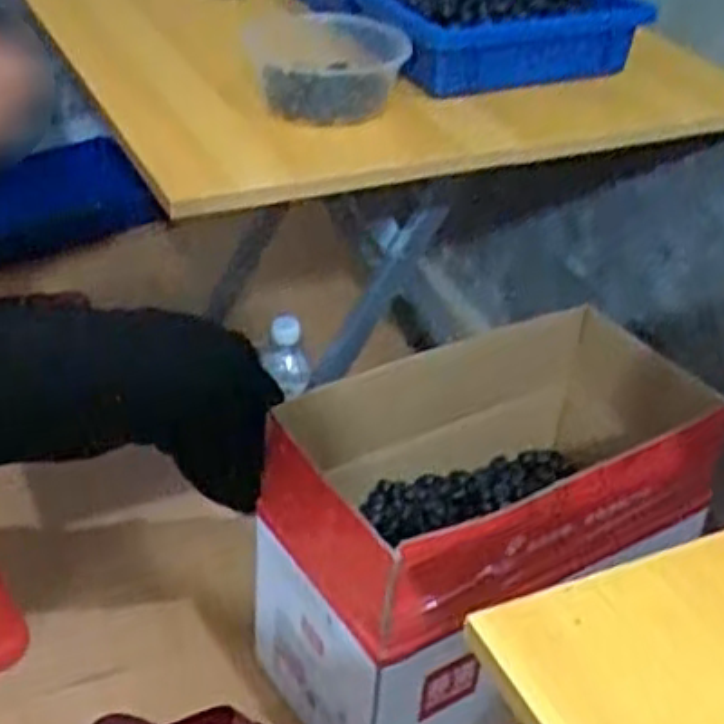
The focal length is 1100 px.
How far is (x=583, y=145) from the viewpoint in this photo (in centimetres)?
98.3

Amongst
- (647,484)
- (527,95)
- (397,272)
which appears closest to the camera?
(647,484)

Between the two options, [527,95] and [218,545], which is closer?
[527,95]

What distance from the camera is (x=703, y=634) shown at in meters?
0.493

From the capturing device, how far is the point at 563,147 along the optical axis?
98.0cm

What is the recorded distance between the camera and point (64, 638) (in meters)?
1.098

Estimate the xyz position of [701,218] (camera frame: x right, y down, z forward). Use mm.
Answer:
(363, -154, 1179)

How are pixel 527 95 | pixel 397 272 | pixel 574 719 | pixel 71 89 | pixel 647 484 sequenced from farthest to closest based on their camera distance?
pixel 71 89, pixel 397 272, pixel 527 95, pixel 647 484, pixel 574 719

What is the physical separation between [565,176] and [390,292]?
0.470 meters

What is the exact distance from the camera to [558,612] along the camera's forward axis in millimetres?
499

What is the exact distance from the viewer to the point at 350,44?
1.018 m

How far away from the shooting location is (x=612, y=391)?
3.728 ft

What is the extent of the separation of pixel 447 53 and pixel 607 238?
1.352 feet

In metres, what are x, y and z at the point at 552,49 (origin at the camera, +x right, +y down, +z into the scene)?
(0.177, -0.289, 1.025)

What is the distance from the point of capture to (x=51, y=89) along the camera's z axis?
154.4cm

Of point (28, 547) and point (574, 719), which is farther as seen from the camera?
point (28, 547)

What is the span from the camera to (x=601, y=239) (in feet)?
4.346

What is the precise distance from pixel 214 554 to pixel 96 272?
0.733 metres

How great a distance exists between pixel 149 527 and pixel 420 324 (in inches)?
15.35

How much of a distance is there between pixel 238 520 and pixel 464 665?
1.308ft

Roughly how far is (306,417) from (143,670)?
32.4 cm

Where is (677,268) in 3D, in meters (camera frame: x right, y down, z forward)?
(0.350, -0.103, 1.217)

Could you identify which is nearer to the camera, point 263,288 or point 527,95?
point 527,95
